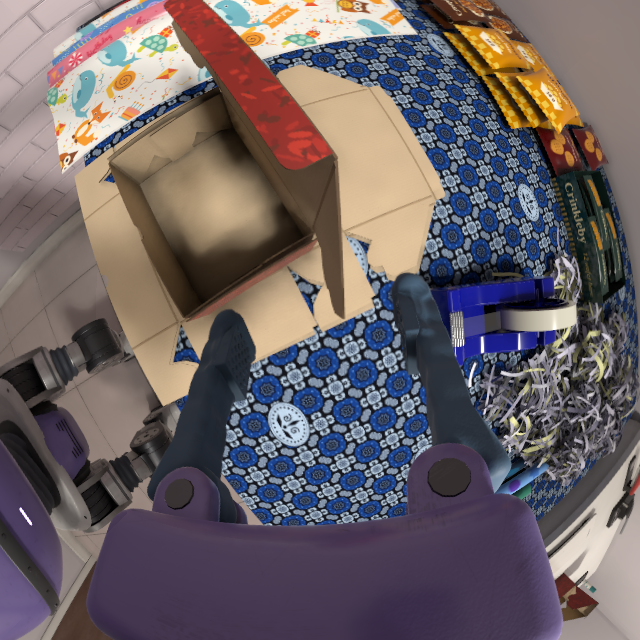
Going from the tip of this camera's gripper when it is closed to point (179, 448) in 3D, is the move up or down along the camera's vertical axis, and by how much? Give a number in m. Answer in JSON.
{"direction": "down", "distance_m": 0.039}

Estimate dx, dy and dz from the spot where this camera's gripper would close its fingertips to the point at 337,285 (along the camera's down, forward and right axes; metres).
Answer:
(-0.018, 0.015, 0.010)

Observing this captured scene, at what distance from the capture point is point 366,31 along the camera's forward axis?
0.26m

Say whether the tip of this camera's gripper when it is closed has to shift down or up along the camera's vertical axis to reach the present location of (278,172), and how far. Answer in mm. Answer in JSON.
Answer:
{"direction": "up", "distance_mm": 111}

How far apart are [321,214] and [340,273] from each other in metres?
0.04

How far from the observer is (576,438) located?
28.7 cm

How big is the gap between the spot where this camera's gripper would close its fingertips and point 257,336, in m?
0.16

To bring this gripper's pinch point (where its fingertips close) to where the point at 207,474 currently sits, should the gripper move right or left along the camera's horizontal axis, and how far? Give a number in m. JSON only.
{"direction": "left", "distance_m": 0.032}

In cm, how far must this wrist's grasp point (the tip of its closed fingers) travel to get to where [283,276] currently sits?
15.2

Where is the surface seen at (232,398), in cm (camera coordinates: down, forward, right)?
(3.2, 11.1, -3.6)

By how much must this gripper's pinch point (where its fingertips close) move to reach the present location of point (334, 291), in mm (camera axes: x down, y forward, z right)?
(-16, 30, 9)

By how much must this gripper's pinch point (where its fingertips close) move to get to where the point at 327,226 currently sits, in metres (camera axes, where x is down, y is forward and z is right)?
(-0.047, 0.004, 0.004)

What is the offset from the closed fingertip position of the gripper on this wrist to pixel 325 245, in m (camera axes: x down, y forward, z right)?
(-0.042, 0.026, 0.004)

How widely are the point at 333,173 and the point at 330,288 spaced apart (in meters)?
0.09

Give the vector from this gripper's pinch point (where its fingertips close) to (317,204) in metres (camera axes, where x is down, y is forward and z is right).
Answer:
(-0.065, 0.017, -0.001)

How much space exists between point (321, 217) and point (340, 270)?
4.1cm

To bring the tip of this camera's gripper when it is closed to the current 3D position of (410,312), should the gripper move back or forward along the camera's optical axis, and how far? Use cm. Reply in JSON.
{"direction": "back", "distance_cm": 3.3}

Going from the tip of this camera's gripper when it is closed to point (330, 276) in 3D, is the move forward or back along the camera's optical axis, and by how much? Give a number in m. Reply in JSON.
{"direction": "forward", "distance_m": 0.033}

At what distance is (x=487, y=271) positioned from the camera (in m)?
0.31

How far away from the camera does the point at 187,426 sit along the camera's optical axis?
8.1cm
